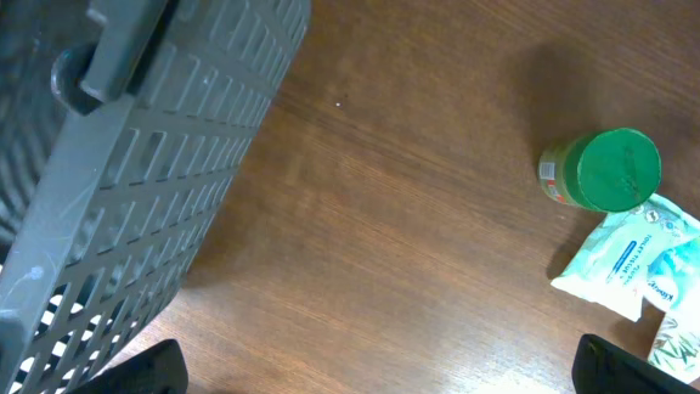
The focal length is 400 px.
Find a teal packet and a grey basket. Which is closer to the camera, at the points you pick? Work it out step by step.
Teal packet: pixel (637, 232), depth ≈ 34.9 cm
Grey basket: pixel (142, 164), depth ≈ 17.4 cm
Compare the depths: 17.4 < 34.9
Closer: grey basket
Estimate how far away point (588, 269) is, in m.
0.378
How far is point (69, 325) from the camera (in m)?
0.187
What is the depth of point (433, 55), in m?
0.371
